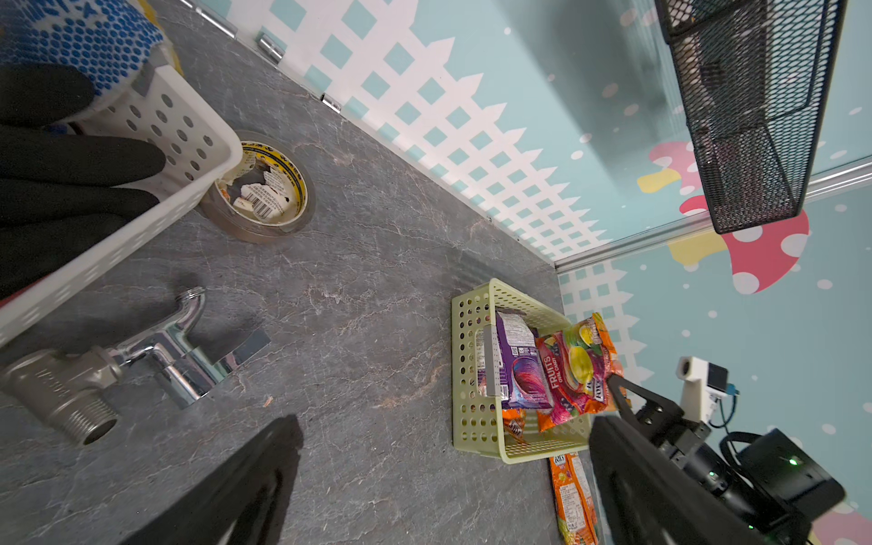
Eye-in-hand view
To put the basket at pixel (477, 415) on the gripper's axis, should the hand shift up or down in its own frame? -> down
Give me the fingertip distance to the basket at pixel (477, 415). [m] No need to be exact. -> 0.31 m
